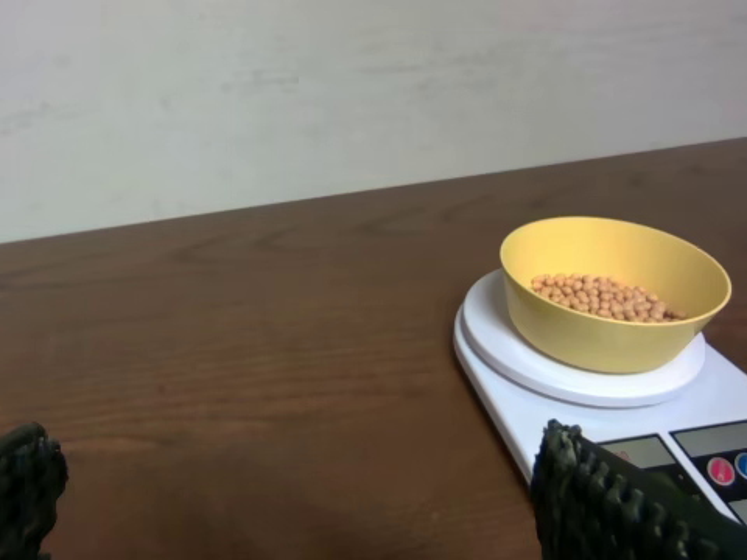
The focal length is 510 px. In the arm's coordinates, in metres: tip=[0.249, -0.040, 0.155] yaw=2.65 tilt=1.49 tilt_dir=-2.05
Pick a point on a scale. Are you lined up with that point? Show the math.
Scale: at (683, 419)
Where the gripper would land if lowered straight down: below the picture
Error right in the picture ≈ 0.195 m
Error up in the picture ≈ 0.128 m
Picture right, in the arm's axes = (cos(yaw), sin(yaw)) = (cos(2.65), sin(2.65)) = (-0.882, 0.472)
Picture up, in the arm's axes = (-sin(yaw), cos(yaw)) = (-0.472, -0.882)
Move = error right × picture right + error up × picture up = 0.195 × (-0.882, 0.472) + 0.128 × (-0.472, -0.882) = (-0.232, -0.021) m
Target = tip + move = (0.249, -0.040) + (-0.232, -0.021) = (0.017, -0.061) m
Length of the move = √((-0.232)² + (-0.021)²) = 0.233 m
Lined up (within 0.02 m)? 0.233 ≥ 0.02, so no
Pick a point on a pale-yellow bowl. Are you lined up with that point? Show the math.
Pale-yellow bowl: at (587, 246)
Where the gripper would land if lowered straight down: below the picture
Error right in the picture ≈ 0.183 m
Error up in the picture ≈ 0.234 m
Picture right, in the arm's axes = (cos(yaw), sin(yaw)) = (cos(2.65), sin(2.65)) = (-0.882, 0.472)
Picture up, in the arm's axes = (-sin(yaw), cos(yaw)) = (-0.472, -0.882)
Move = error right × picture right + error up × picture up = 0.183 × (-0.882, 0.472) + 0.234 × (-0.472, -0.882) = (-0.272, -0.120) m
Target = tip + move = (0.249, -0.040) + (-0.272, -0.120) = (-0.023, -0.160) m
Length of the move = √((-0.272)² + (-0.120)²) = 0.297 m
Lined up (within 0.02 m)? 0.297 ≥ 0.02, so no
